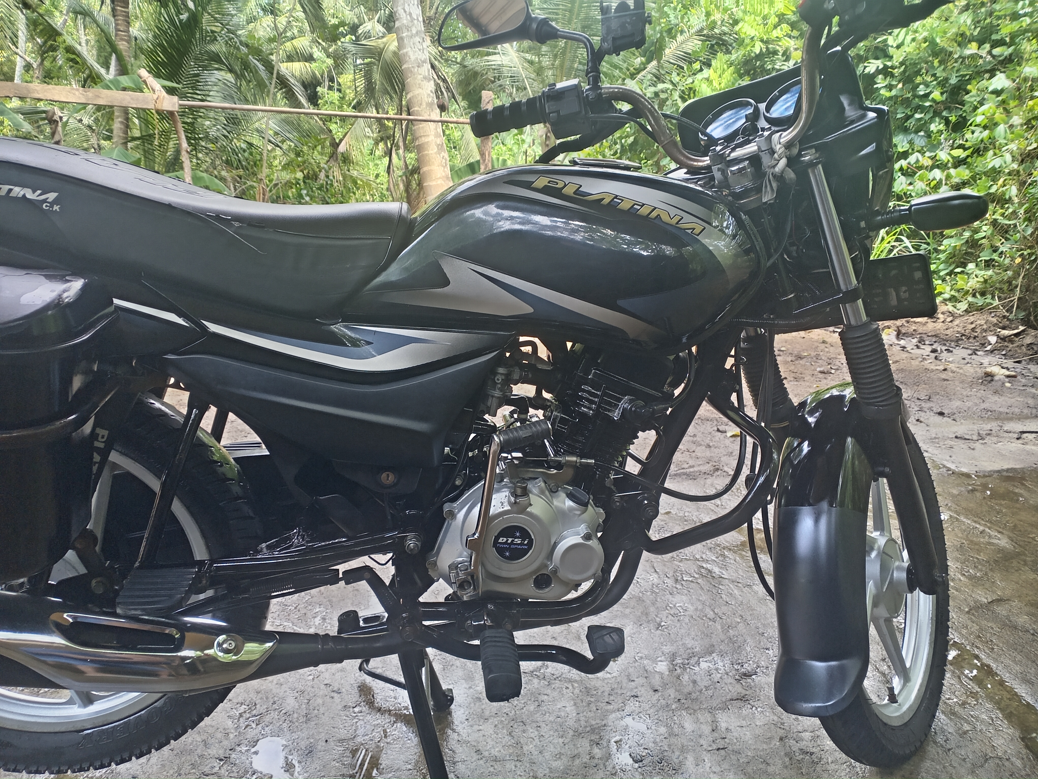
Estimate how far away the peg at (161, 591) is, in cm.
90.8
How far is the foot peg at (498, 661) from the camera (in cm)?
99.4
